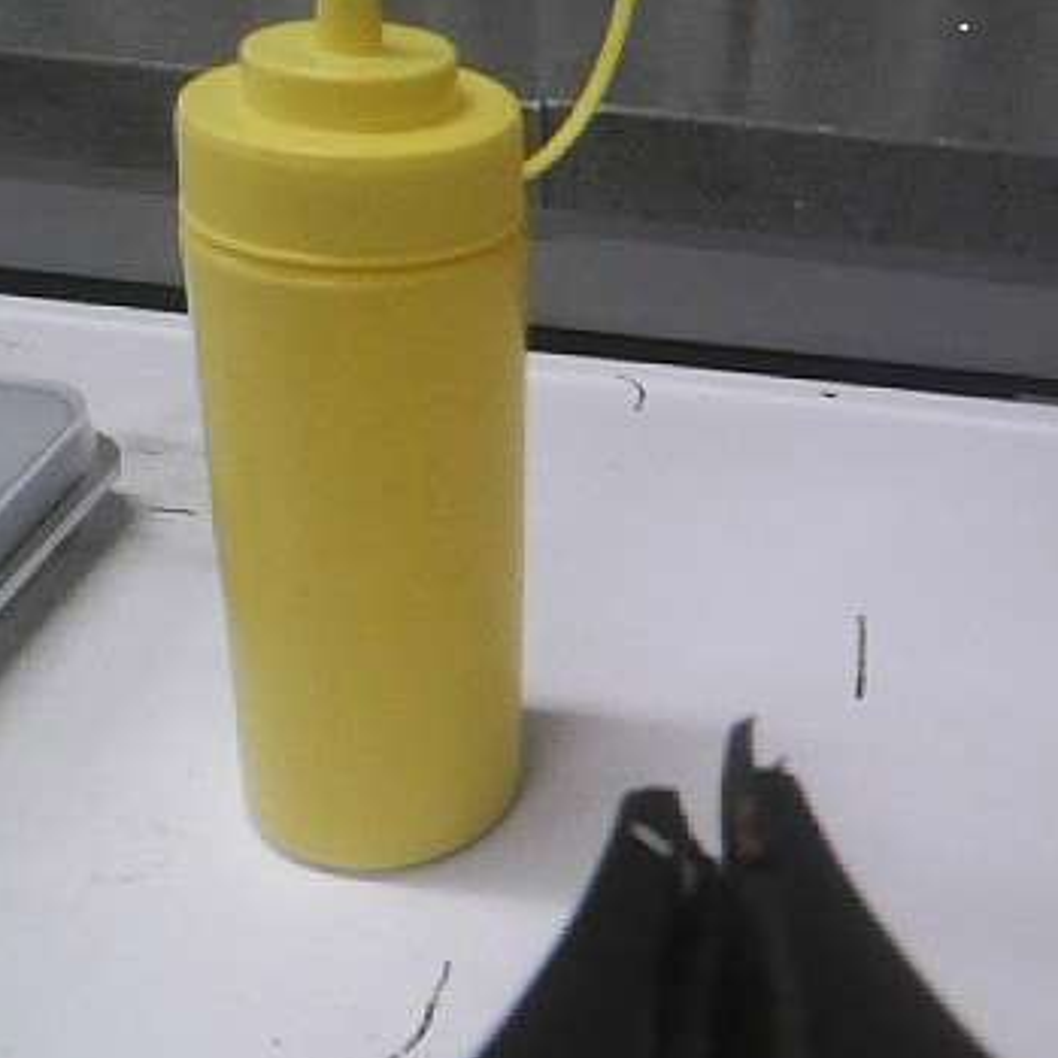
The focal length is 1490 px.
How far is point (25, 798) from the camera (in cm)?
34.0
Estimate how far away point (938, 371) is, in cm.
55.3
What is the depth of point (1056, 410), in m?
0.541
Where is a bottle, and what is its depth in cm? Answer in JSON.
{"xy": [350, 162], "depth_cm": 24.6}
